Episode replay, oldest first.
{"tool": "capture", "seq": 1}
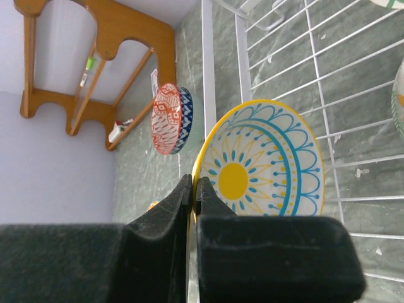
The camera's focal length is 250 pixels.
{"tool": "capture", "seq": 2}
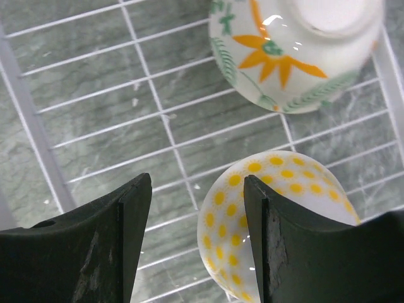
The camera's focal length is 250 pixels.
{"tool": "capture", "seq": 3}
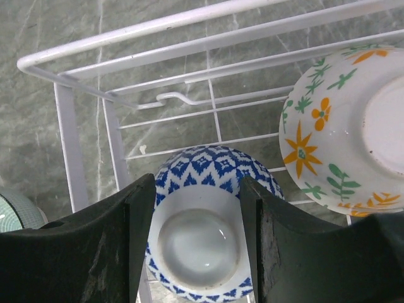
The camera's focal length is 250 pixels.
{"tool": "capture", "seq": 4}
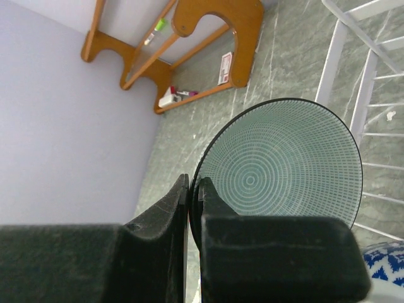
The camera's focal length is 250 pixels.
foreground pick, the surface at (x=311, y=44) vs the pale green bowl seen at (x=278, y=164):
the pale green bowl seen at (x=278, y=164)
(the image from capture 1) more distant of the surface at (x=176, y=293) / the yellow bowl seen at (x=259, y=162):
the yellow bowl seen at (x=259, y=162)
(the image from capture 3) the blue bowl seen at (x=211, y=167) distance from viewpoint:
157 mm
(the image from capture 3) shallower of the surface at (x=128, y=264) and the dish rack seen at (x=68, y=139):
the surface at (x=128, y=264)
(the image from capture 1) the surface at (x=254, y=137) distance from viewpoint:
192 mm
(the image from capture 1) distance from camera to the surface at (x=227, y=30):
426 mm
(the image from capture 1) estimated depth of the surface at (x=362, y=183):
222 mm
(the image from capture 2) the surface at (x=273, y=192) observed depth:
110 mm
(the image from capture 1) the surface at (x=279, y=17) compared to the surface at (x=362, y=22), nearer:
the surface at (x=362, y=22)
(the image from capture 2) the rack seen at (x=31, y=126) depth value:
214 mm
